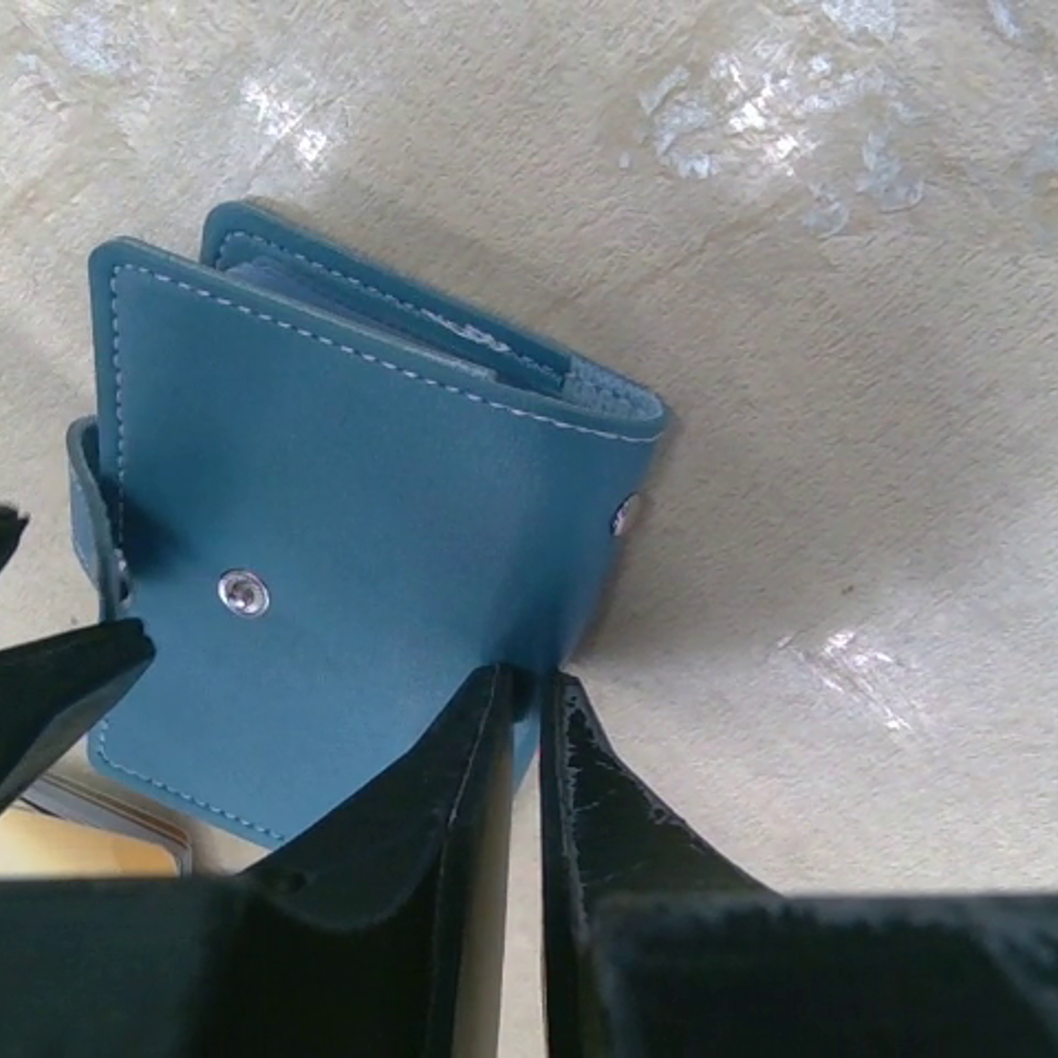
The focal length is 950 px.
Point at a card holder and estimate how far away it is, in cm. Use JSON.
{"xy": [360, 463], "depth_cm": 12.8}
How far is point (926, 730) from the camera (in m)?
0.144
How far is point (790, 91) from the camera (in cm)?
11.1
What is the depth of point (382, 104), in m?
0.126
